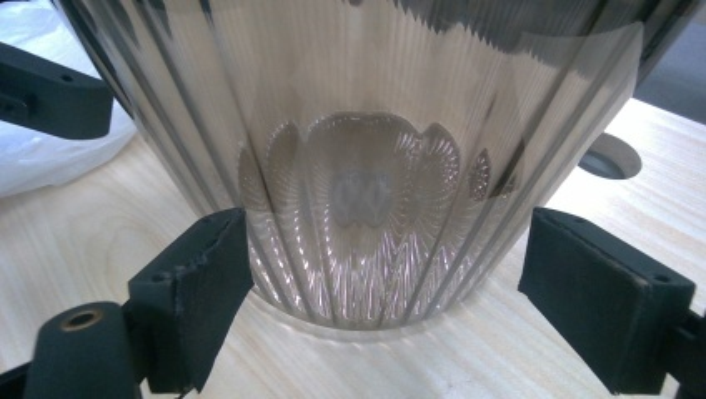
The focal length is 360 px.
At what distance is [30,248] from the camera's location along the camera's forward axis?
7.89 inches

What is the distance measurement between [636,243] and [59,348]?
0.827ft

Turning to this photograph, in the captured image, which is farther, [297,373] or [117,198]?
[117,198]

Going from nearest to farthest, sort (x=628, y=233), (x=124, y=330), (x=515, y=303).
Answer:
(x=124, y=330) → (x=515, y=303) → (x=628, y=233)

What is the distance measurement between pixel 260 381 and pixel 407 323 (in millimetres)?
70

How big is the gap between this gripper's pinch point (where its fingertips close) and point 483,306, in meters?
0.098

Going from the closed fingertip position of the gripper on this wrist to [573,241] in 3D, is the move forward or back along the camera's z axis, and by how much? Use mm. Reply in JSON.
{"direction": "back", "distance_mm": 34}

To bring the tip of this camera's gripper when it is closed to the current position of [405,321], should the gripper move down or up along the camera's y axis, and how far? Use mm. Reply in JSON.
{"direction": "down", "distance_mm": 50}

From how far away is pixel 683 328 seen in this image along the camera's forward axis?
63 millimetres

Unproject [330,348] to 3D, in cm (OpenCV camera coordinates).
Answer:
(-1.0, 6.8, 16.6)

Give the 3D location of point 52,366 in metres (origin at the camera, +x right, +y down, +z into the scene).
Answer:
(-0.041, 0.023, 0.049)

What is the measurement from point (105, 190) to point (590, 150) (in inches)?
12.76

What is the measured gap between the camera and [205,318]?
7.0 centimetres

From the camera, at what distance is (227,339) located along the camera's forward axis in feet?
0.552

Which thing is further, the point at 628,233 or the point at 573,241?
the point at 628,233

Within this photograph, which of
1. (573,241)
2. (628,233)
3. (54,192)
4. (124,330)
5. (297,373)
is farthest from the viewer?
(54,192)

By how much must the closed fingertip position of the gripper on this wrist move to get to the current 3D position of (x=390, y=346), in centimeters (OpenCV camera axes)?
(0.9, 6.1, 5.4)

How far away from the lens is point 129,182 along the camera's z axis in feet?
0.760

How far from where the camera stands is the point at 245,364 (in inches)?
6.36

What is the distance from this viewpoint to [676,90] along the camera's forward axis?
4.517 feet

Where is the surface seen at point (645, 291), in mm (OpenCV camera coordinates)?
(51, 16, 63)

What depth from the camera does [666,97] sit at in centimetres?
134.3

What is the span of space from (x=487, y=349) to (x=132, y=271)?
183mm

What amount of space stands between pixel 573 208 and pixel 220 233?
21.4cm

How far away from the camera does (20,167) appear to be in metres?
0.225

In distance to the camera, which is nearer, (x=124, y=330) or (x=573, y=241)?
(x=124, y=330)

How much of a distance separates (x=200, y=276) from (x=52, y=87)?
3.43 inches
